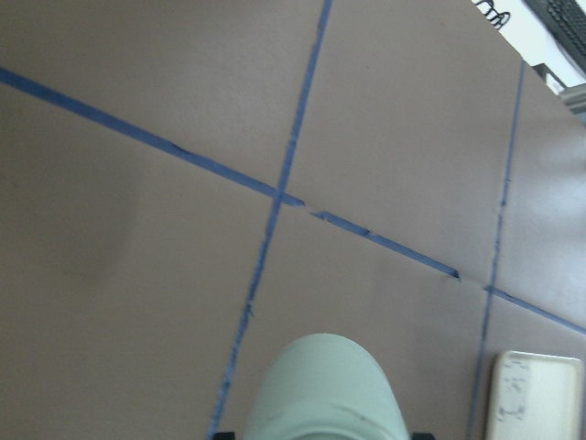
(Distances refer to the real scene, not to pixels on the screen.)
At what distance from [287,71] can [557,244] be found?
0.764 m

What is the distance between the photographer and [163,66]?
348mm

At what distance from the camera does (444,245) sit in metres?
0.612

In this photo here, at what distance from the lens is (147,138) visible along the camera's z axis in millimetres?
336

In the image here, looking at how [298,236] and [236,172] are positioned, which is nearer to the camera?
[236,172]

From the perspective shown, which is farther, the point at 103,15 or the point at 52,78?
the point at 103,15

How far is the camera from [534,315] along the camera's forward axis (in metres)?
0.819

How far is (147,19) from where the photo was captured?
0.340m

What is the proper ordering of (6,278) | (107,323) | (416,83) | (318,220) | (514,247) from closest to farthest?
1. (6,278)
2. (107,323)
3. (318,220)
4. (416,83)
5. (514,247)

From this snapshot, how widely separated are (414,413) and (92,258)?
0.455m

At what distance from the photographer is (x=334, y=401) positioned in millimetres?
121

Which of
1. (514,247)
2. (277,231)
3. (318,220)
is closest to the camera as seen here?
(277,231)

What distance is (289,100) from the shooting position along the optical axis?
1.420 feet

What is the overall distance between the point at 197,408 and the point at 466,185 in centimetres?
50.5

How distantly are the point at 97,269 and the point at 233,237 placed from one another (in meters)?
0.117

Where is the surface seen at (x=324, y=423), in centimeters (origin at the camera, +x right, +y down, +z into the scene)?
(0.8, 5.5, 11.6)

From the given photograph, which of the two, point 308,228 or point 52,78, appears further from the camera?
point 308,228

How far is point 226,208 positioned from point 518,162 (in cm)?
62.5

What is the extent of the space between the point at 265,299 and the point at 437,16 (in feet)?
1.599

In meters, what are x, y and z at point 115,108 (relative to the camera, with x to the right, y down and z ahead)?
(-0.134, -0.086, 0.322)

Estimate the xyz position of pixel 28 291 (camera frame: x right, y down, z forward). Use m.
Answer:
(-0.176, 0.046, 0.283)

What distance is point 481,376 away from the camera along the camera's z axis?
0.673m

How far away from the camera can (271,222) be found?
414mm
